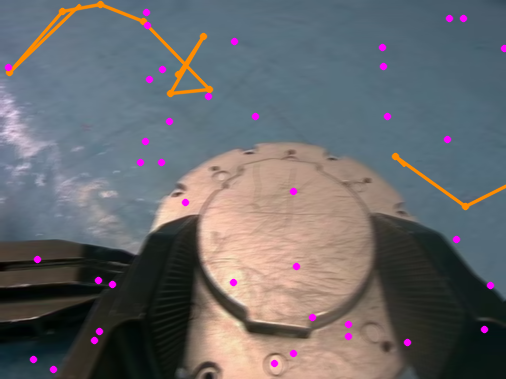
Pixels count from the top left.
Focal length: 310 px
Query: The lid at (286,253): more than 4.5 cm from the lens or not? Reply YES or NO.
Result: YES
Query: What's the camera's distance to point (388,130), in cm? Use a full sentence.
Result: Point (388,130) appears at a camera distance of 19.9 cm.
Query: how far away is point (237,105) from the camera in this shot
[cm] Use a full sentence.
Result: The range from the camera to point (237,105) is 21.4 cm.
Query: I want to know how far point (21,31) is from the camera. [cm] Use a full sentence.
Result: In camera coordinates, point (21,31) has a depth of 28.9 cm.
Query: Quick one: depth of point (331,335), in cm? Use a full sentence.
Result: The camera depth at point (331,335) is 8.1 cm.
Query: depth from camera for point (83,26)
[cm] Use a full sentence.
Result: Point (83,26) lies at roughly 29.4 cm from the camera.
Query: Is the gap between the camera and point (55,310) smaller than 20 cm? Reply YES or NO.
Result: YES
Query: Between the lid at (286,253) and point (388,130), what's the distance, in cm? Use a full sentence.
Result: As the crow flies, the lid at (286,253) to point (388,130) is 14.3 cm.
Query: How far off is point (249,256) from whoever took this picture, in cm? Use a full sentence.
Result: Point (249,256) has a depth from the camera of 9.1 cm.
